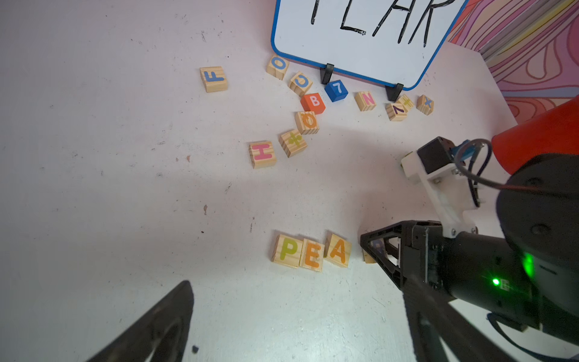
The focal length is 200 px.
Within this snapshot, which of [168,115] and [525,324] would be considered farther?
[168,115]

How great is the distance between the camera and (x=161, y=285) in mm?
197

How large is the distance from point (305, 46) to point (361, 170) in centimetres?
20.8

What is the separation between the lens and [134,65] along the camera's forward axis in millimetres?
264

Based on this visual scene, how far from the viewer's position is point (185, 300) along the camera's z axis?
0.09 metres

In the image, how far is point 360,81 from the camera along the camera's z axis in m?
0.40

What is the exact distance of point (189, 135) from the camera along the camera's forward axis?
25.5cm

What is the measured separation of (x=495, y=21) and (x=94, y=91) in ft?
3.13

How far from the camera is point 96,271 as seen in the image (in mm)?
185

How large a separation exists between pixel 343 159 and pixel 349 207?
7.2cm

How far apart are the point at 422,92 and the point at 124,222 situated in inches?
22.49

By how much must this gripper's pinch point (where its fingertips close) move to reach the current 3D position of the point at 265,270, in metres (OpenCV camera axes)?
(-0.028, 0.048, 0.135)

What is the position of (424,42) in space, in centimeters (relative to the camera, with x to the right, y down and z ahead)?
(23.5, -22.1, 35.2)

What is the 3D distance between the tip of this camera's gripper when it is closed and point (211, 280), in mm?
150

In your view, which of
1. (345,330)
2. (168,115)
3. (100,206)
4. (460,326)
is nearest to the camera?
(460,326)

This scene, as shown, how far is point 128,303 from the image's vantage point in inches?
7.27

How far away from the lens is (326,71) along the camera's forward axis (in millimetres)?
344

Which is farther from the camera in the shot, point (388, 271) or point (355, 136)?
point (355, 136)

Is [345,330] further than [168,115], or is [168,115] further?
[168,115]

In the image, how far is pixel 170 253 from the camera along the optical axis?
0.21 meters

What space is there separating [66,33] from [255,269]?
14.07 inches

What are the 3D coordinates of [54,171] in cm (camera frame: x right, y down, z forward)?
(-23.4, -0.6, 20.1)

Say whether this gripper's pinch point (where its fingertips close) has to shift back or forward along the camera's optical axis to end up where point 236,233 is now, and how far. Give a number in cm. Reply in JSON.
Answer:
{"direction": "forward", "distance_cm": 13.9}

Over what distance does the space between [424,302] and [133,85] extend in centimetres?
34.2

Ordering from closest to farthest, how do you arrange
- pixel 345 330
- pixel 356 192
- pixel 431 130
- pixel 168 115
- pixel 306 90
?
pixel 345 330 < pixel 168 115 < pixel 356 192 < pixel 306 90 < pixel 431 130

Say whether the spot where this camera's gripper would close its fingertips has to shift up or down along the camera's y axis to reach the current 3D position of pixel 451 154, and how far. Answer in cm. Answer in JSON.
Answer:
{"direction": "up", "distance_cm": 7.2}

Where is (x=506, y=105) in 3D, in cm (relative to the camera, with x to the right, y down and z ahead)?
(60.5, -18.8, 56.3)
